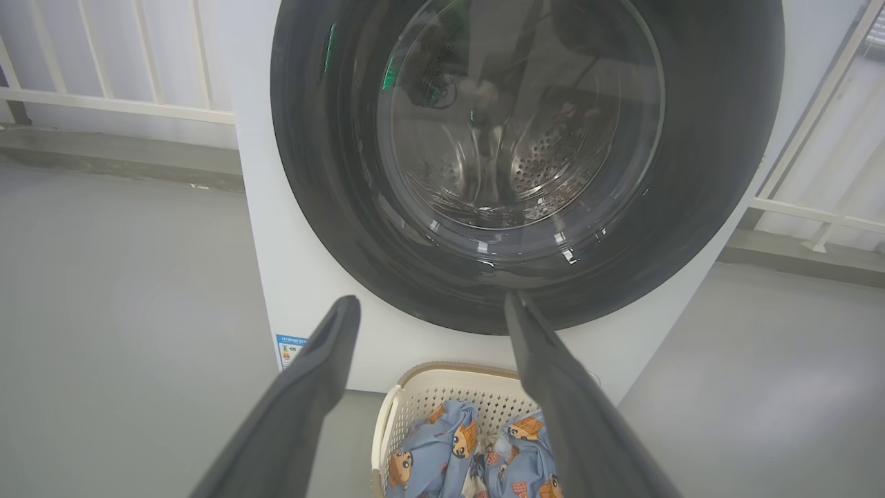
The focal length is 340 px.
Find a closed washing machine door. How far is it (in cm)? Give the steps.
Pixel: (712, 172)
Opposite edges: (283, 167), (756, 167)
Apparent size = 756 - 283 = 473 px
Actual size: about 48.8 cm
Distance = focal length * actual size / apparent size = 340 * 48.8 / 473 = 35.1 cm
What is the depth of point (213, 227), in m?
1.03
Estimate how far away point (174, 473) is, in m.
0.46
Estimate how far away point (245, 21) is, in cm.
31.1
